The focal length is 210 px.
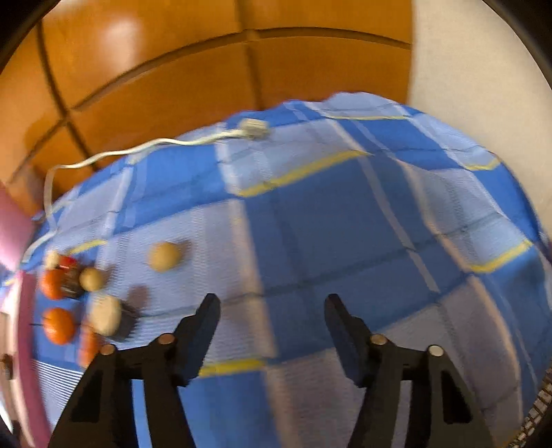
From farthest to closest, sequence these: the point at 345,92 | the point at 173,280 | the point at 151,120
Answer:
the point at 345,92 → the point at 151,120 → the point at 173,280

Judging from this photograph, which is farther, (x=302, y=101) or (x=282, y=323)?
(x=302, y=101)

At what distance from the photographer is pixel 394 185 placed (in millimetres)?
175

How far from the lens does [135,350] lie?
0.216 feet

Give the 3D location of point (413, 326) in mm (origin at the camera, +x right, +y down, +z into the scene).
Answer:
(100, 61, 116)

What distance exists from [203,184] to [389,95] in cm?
48.5

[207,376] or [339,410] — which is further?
[207,376]

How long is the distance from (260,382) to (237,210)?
15.1 cm

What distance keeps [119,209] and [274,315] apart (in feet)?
0.817

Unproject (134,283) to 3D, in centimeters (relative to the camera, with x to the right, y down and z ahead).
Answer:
(-12.9, 4.1, 16.6)

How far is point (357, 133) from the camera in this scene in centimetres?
26.7

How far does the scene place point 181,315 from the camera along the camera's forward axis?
0.145 m

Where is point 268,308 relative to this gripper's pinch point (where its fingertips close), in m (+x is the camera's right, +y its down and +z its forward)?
(-0.004, 0.011, 0.013)

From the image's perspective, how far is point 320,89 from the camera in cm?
34.4

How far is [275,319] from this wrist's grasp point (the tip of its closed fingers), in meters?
0.019

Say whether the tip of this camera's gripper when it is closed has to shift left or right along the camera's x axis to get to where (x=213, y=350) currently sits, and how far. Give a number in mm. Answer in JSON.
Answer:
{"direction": "left", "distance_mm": 41}

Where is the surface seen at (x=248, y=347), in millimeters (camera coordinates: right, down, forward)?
(-15, 71, 126)

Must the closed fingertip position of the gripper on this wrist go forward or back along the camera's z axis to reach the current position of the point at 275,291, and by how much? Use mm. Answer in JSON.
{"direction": "forward", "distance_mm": 19}

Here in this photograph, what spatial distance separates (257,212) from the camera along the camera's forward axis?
0.641 ft

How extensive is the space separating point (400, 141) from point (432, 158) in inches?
2.19

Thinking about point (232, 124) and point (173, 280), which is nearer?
point (173, 280)

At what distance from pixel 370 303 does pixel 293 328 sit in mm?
57

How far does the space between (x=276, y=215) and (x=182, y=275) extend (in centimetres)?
9.8

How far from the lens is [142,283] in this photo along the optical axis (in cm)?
16.5

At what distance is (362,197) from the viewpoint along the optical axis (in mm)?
183

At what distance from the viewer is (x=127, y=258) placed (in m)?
0.184

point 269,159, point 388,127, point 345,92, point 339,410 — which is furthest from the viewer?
point 345,92
